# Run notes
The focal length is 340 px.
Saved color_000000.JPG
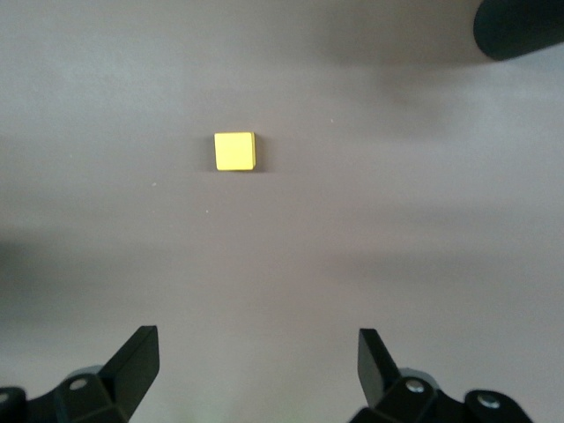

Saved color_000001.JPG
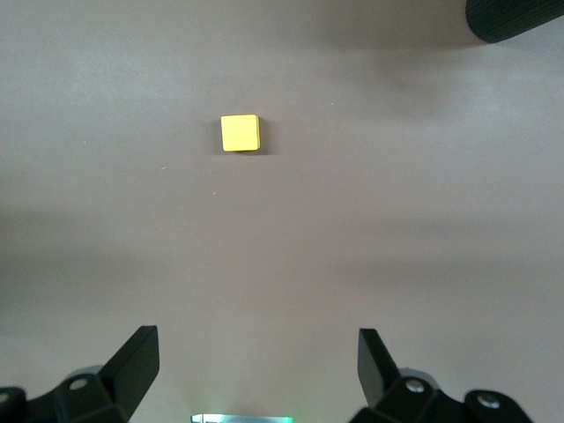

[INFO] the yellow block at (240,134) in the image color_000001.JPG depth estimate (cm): 48.7
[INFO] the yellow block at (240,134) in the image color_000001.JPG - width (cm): 5.7
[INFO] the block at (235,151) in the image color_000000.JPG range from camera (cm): 46.2
